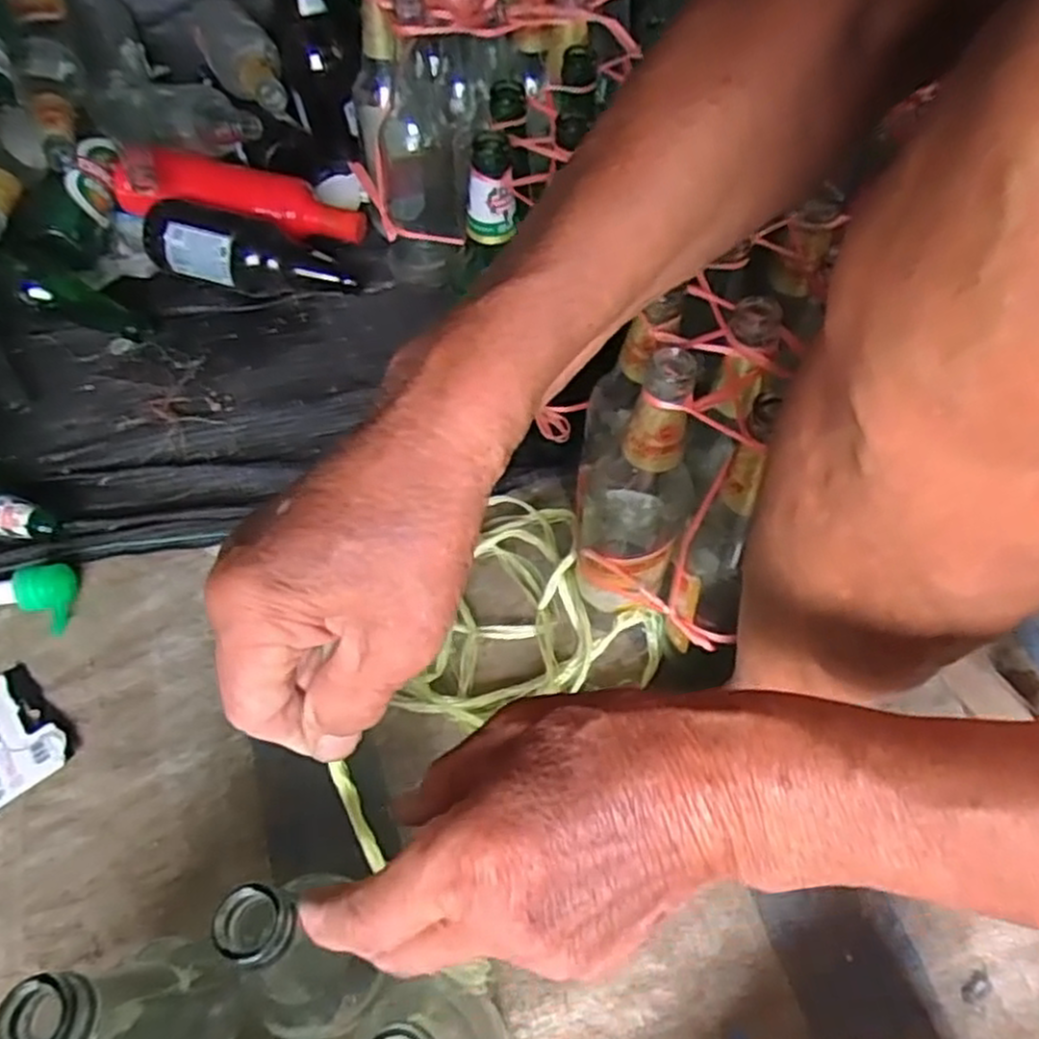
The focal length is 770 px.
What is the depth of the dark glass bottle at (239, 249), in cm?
79.7
